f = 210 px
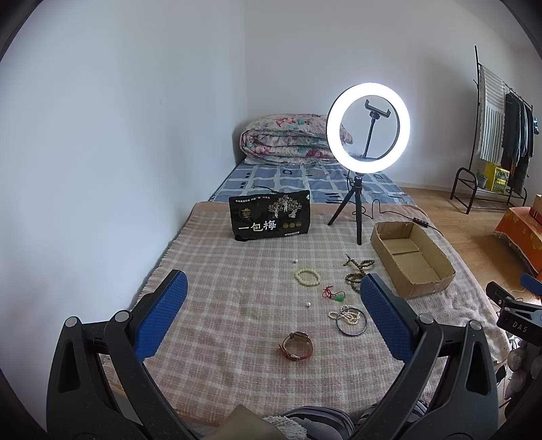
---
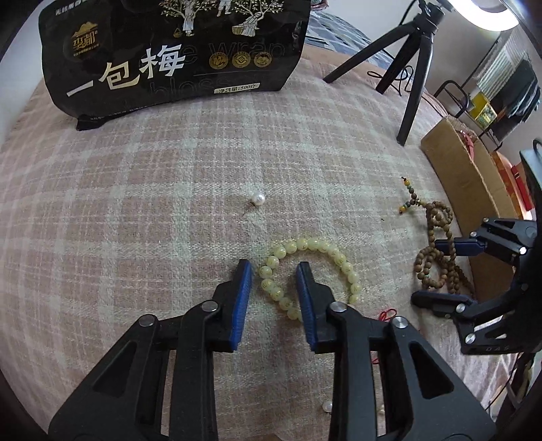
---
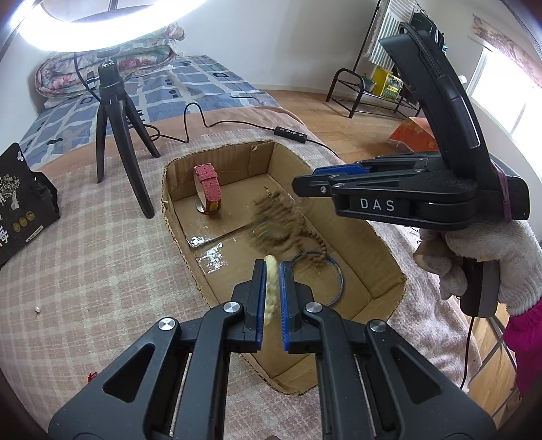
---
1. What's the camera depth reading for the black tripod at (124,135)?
0.6 feet
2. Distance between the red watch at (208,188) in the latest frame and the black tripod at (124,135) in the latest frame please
0.4 feet
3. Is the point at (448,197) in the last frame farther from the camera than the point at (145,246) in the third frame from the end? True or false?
False
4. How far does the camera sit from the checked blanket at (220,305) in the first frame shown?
1.4 feet
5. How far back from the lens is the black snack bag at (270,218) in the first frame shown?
2.0 feet
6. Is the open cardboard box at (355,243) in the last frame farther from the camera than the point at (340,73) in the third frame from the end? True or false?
False
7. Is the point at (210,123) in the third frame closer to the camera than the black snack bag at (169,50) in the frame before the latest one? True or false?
False
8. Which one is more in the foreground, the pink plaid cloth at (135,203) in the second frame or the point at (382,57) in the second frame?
The pink plaid cloth at (135,203) in the second frame
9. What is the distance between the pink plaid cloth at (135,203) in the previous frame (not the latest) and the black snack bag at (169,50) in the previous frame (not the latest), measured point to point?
0.4 feet
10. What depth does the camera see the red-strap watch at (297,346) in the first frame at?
1.1 feet
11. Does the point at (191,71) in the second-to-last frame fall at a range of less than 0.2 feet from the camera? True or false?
False
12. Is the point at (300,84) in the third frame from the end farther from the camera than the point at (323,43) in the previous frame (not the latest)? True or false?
True
